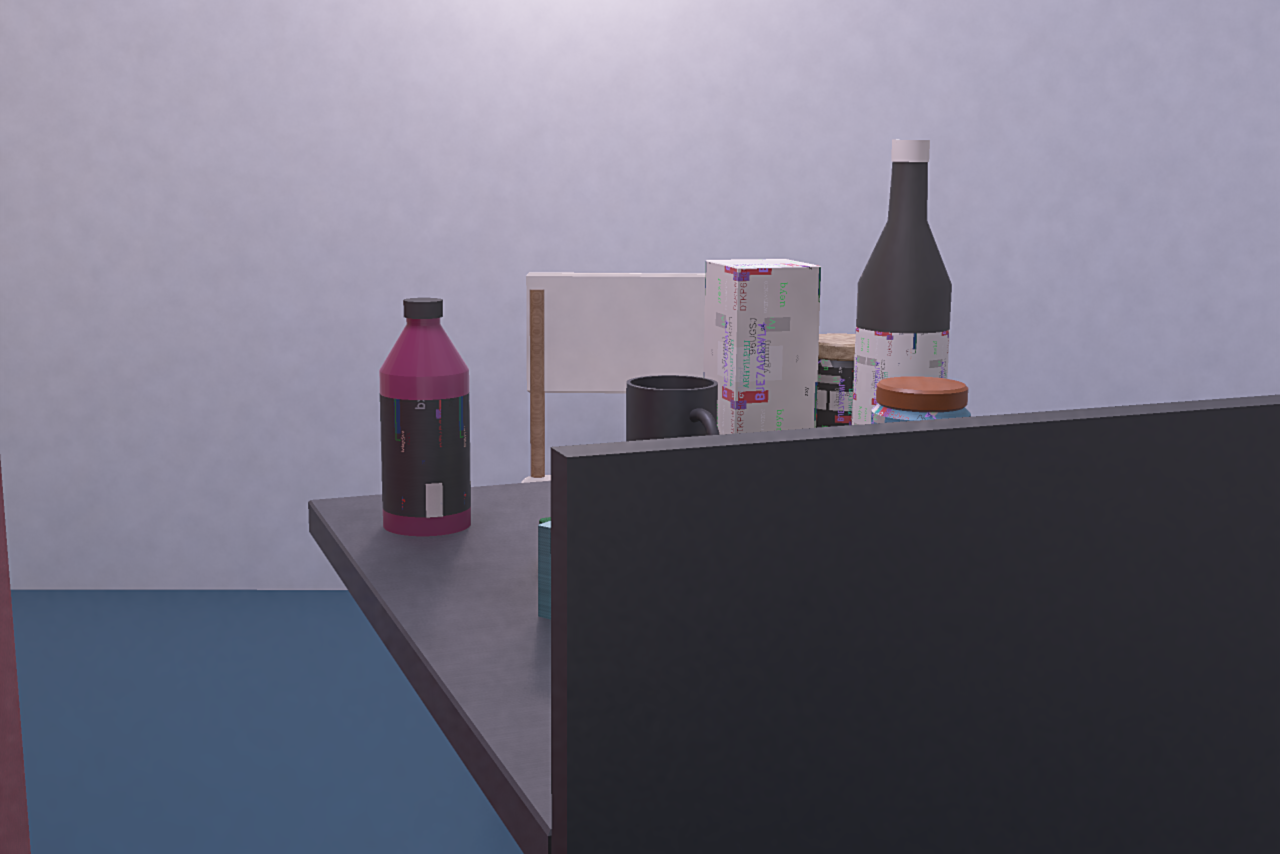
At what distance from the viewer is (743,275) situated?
3.937 ft

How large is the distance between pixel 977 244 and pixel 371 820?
197.1 cm

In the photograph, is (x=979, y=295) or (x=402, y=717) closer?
(x=402, y=717)

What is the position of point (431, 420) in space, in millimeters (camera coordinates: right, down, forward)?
(-157, -5, 1107)

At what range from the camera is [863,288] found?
46.69 inches

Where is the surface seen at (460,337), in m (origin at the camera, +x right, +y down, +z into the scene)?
(-0.428, -0.213, 3.503)

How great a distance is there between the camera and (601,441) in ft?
11.69

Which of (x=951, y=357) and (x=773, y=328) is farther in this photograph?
(x=951, y=357)

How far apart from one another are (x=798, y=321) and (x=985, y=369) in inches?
95.80

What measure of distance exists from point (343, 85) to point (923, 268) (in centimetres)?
248.5

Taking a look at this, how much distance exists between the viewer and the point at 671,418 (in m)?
1.15

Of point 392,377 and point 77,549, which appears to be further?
point 77,549

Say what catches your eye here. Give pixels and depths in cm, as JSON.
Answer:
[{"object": "bottle", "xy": [425, 428], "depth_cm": 110.7}]

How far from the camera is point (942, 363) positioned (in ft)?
3.89

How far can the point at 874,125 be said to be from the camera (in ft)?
11.26

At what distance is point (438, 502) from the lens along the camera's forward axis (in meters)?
1.12

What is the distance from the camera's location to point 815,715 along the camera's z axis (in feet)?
2.05

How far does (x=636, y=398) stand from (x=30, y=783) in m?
1.84
